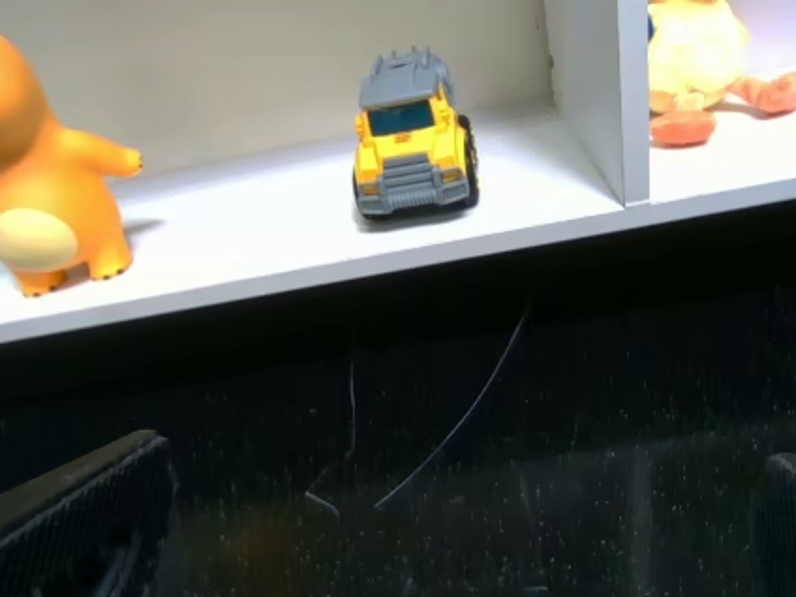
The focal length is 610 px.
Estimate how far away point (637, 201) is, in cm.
29.2
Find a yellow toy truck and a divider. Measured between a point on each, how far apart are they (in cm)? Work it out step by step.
Yellow toy truck: pixel (413, 134), depth ~ 30.1 cm
Divider: pixel (584, 68), depth ~ 32.1 cm
Offset in the image plane ~ 9.8 cm
Depth offset = 32.1 - 30.1 = 2.0 cm
Distance = sqrt(offset in the image plane**2 + depth offset**2) = sqrt(9.8**2 + 2.0**2) = 10.0 cm
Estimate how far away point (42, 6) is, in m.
0.407
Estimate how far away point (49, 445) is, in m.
0.375
